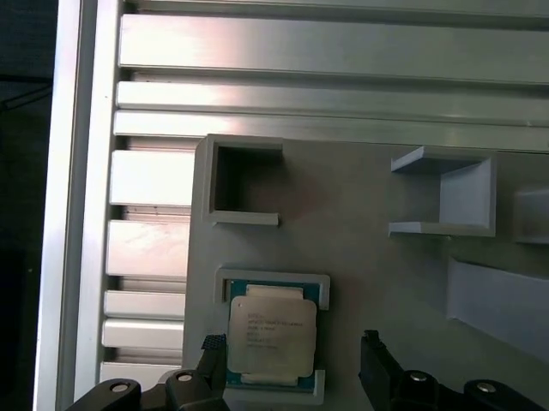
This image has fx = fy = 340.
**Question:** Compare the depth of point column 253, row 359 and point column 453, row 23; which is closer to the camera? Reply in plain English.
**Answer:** The closer one is point column 253, row 359.

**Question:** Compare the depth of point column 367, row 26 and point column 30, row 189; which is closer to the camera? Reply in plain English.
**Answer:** The closer one is point column 367, row 26.

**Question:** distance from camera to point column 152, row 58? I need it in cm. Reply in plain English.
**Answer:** The depth is 19.5 cm.

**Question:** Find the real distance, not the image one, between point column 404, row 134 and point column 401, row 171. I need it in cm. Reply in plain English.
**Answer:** roughly 2.6 cm

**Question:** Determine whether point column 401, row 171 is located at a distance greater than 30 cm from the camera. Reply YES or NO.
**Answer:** NO

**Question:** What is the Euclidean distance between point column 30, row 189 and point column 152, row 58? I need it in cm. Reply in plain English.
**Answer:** My estimate is 110.9 cm.

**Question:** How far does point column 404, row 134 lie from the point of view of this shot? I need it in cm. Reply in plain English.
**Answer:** 19.3 cm, roughly.

